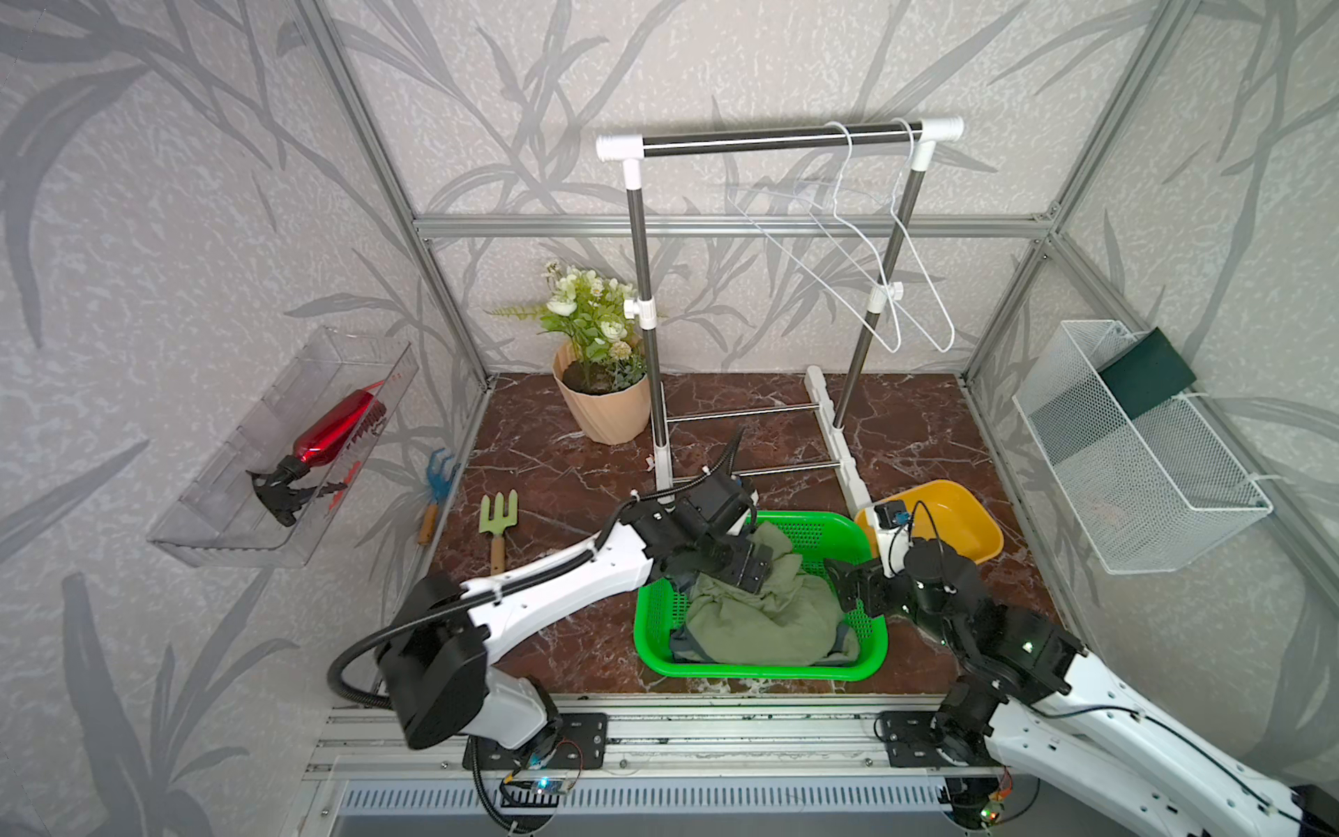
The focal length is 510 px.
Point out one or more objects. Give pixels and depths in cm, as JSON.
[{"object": "dark green cloth", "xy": [1133, 378], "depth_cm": 74.8}]
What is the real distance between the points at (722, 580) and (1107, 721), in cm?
41.8
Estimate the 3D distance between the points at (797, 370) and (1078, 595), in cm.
70.7
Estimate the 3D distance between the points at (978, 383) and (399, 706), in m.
1.276
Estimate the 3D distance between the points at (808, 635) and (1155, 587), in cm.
53.1
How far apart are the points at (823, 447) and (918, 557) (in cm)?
53.6
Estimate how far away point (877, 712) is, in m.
0.782
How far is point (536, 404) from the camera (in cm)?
118.1
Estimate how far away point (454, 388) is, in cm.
116.2
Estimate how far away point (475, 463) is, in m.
1.075
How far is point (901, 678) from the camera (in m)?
0.813
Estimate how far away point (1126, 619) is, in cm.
82.6
